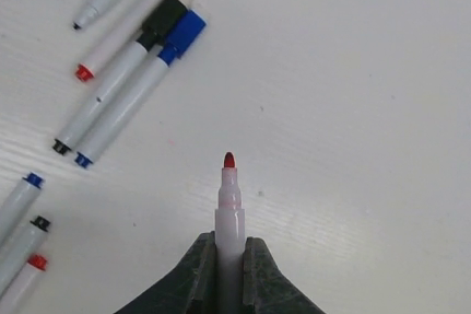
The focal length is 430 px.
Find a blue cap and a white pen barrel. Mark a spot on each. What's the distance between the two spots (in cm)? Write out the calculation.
Blue cap: at (192, 24), depth ≈ 23.4 cm
White pen barrel: at (24, 194), depth ≈ 20.7 cm
Difference in the image plane ≈ 12.2 cm
Depth difference = 23.4 - 20.7 = 2.7 cm
Distance = √(difference in the image plane² + depth difference²) = √(12.2² + 2.7²) = 12.5 cm
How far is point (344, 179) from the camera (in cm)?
28.6
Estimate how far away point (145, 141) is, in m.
0.235
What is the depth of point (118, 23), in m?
0.226
